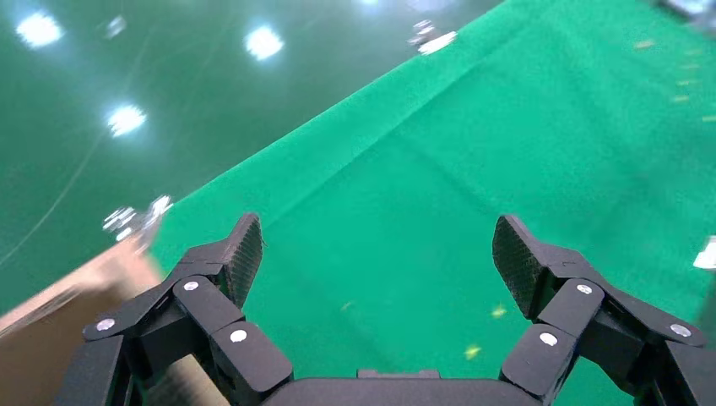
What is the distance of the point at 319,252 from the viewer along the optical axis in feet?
1.504

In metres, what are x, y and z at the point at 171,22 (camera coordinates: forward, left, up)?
(0.570, 0.293, 0.290)

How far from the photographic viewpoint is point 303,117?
540mm

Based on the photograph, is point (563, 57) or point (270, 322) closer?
point (270, 322)

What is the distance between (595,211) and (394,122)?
1.097ft

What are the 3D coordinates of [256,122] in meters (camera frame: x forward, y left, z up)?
(0.523, 0.146, 0.121)

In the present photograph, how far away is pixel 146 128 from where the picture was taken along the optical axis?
487 millimetres

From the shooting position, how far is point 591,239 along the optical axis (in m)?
0.531

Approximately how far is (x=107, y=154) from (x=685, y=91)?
100.1 cm

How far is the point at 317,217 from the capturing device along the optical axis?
0.478 m

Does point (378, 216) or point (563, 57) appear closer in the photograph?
point (378, 216)

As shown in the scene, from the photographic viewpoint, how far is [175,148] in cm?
48.2

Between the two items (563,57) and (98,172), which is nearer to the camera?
(98,172)

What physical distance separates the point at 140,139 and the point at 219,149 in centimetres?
10.1

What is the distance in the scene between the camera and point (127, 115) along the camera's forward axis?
1.605 ft

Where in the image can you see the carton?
(50, 338)

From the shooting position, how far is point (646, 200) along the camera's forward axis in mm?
575

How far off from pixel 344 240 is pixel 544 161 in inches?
13.92
